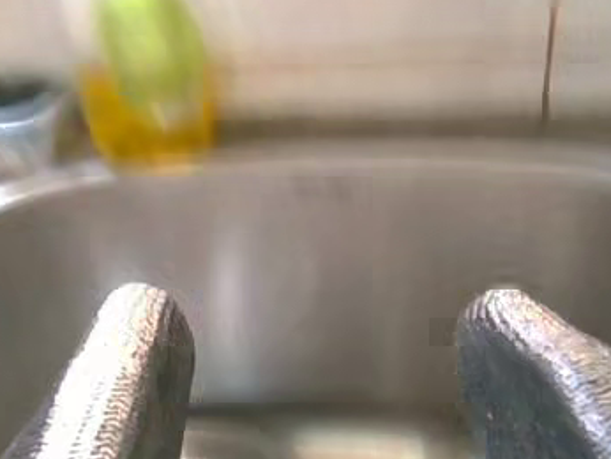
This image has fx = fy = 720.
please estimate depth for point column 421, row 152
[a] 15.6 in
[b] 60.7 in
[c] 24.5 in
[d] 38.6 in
[a]
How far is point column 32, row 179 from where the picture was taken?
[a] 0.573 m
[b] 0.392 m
[b]
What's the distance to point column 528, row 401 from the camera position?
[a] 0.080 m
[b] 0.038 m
[a]
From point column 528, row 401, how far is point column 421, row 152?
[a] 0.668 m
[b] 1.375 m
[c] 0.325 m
[c]
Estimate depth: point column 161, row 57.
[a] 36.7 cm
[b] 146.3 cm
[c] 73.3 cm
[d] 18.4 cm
[a]
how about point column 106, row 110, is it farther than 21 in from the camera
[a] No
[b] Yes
[a]
